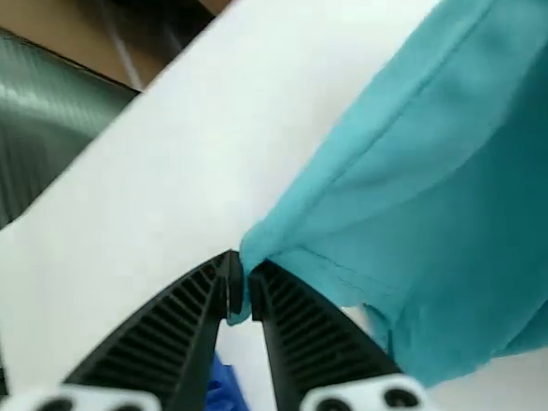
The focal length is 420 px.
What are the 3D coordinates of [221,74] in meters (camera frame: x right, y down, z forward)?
(-0.055, -0.137, 0.438)

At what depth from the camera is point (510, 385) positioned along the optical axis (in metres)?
0.277

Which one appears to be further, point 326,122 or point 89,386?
point 326,122

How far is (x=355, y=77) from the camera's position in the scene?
36.6cm

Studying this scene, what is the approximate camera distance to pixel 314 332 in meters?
0.097

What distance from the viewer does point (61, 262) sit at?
0.516 meters

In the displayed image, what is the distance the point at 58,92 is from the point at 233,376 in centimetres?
118.7

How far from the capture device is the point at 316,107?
1.245 feet

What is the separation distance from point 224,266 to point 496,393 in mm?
247

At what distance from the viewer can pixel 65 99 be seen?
50.14 inches

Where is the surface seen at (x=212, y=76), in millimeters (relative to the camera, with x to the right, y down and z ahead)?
(-65, -137, 444)

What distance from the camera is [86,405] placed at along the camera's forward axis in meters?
0.071

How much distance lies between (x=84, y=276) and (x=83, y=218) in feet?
0.230

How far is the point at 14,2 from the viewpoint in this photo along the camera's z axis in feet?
3.947

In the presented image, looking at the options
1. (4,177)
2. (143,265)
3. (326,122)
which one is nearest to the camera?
(326,122)

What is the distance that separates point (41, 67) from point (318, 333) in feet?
4.706

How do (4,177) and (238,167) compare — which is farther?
(4,177)

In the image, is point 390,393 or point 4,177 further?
point 4,177

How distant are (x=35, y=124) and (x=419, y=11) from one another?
1.103m

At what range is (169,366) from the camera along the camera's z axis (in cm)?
8.6

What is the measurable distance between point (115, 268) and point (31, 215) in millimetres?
186

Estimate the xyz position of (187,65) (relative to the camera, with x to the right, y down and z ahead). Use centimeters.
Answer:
(-9.6, -15.4, 46.4)

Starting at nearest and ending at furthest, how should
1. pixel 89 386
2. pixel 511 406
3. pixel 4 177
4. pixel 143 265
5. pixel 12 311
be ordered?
pixel 89 386
pixel 511 406
pixel 143 265
pixel 12 311
pixel 4 177
